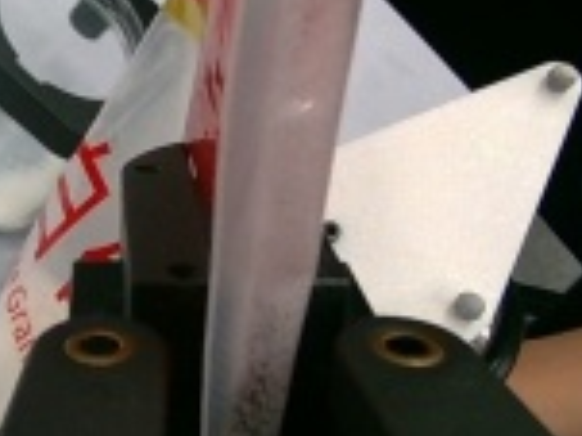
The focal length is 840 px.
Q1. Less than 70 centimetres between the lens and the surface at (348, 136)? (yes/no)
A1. yes

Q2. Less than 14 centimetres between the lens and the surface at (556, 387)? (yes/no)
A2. no

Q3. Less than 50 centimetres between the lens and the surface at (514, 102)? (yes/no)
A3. yes

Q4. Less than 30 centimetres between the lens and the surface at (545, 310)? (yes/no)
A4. no

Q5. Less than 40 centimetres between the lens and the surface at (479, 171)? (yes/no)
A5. yes

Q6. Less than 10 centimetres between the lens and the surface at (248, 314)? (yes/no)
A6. yes

